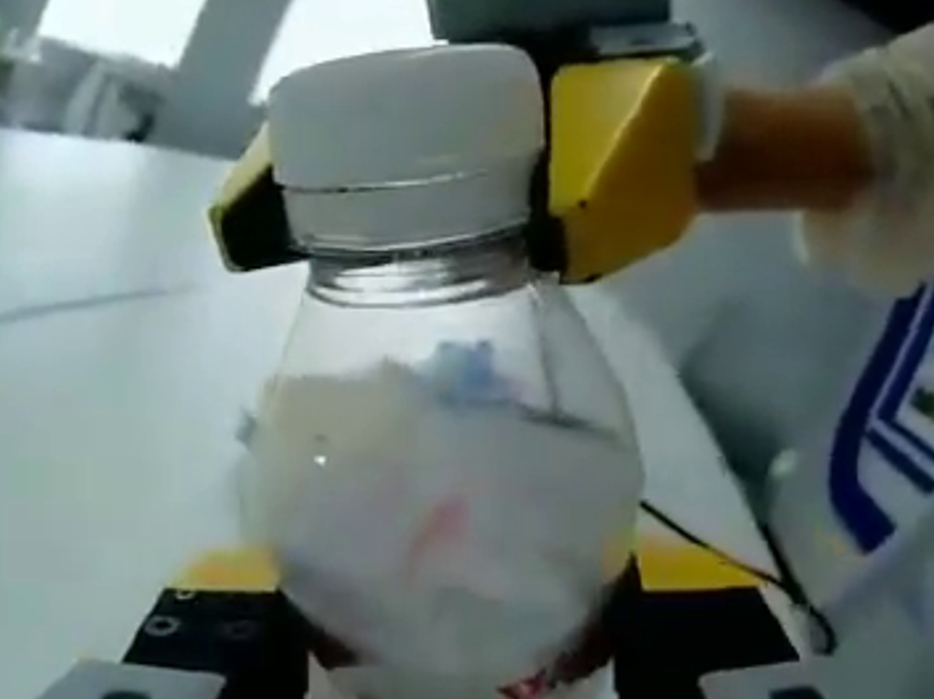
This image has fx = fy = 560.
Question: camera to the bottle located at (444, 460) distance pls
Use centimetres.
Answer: Looking through the camera, the bottle located at (444, 460) is about 6.9 centimetres away.

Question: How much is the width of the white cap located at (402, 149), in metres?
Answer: Measured across, the white cap located at (402, 149) comes to 0.024 metres.

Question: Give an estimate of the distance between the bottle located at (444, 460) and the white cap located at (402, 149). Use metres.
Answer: The distance from the bottle located at (444, 460) to the white cap located at (402, 149) is 0.038 metres.

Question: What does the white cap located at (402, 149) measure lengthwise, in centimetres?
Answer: The overall length of the white cap located at (402, 149) works out to 3.5 centimetres.

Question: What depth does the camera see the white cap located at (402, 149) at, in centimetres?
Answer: The estimated depth of the white cap located at (402, 149) from the camera is 6.4 centimetres.

